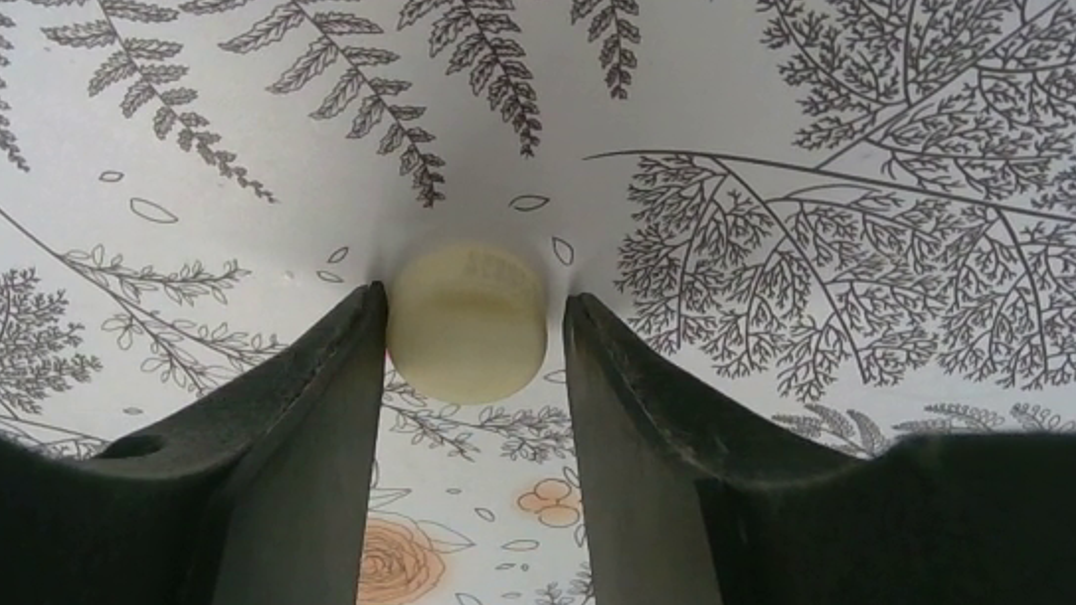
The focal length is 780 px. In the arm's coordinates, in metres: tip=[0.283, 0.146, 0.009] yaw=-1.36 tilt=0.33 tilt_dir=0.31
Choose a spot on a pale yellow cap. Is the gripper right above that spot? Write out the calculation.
Pale yellow cap: pixel (467, 335)
Going straight down, the gripper lands at: (473, 304)
Gap right in the image ~ -0.001 m
Gap up in the image ~ 0.002 m
Image right, in the arm's axes = (cos(yaw), sin(yaw)) = (cos(-1.36), sin(-1.36)) = (0.209, -0.978)
Image up, in the arm's axes = (-sin(yaw), cos(yaw)) = (0.978, 0.209)
Move = gap right * image right + gap up * image up = -0.001 * (0.209, -0.978) + 0.002 * (0.978, 0.209) = (0.002, 0.001) m
New position = tip + move = (0.283, 0.146) + (0.002, 0.001) = (0.285, 0.147) m
Distance to move = sqrt(0.002**2 + 0.001**2) = 0.002 m
Lined up (within 0.02 m)? 0.002 < 0.02, so yes
